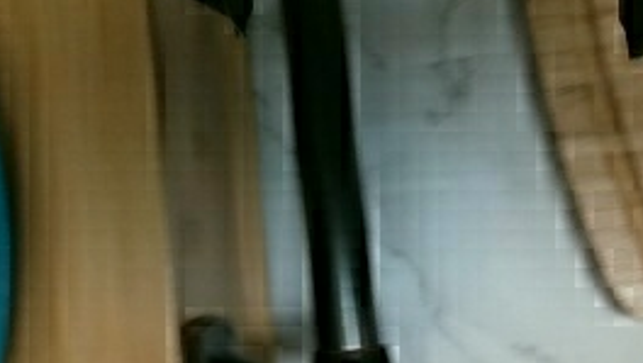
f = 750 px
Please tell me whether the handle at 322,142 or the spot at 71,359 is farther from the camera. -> The handle at 322,142 is the more distant one.
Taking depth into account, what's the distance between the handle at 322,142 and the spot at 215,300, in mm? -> Close to 70 millimeters.
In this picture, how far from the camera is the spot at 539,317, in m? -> 0.312 meters or so.
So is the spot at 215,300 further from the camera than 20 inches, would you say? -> no
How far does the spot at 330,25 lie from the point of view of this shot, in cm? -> I'd estimate 24.7 centimeters.
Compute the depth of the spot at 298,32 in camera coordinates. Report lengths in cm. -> Roughly 24.6 centimeters from the viewpoint.
